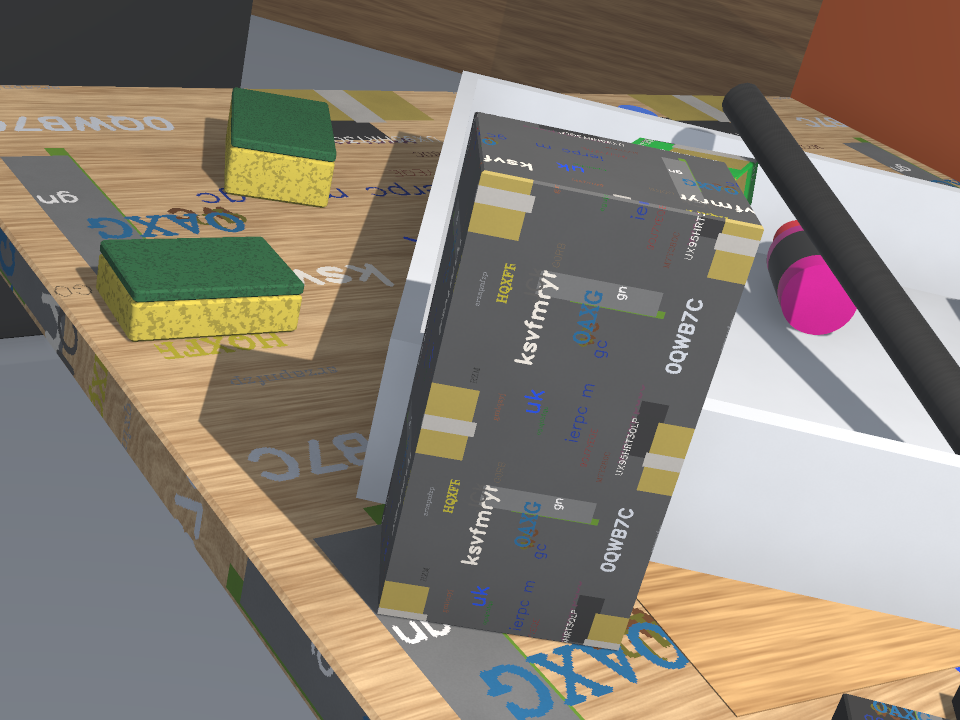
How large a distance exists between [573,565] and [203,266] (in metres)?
0.262

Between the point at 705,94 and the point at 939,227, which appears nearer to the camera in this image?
the point at 939,227

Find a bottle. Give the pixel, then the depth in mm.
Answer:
(806, 283), 782 mm

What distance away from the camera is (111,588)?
5.497 feet

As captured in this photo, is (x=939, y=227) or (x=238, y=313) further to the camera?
(x=939, y=227)

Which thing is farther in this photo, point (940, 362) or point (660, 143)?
point (660, 143)

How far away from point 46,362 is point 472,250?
1826mm

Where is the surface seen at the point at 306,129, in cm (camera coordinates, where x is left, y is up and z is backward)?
(10.6, 14.1, -81.7)

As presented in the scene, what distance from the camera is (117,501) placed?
1835 mm

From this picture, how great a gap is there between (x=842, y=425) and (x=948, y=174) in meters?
0.604

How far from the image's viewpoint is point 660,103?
1199mm

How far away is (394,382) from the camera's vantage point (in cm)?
52.1

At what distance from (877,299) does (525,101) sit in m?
0.288

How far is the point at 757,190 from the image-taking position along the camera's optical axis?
2.896ft

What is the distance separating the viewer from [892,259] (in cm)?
89.9

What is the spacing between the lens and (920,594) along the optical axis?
0.552 meters

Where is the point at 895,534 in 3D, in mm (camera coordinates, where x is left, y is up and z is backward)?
(-168, -71, -539)

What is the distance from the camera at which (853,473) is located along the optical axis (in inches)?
20.76

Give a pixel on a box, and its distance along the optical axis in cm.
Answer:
[559,380], 44.0 cm
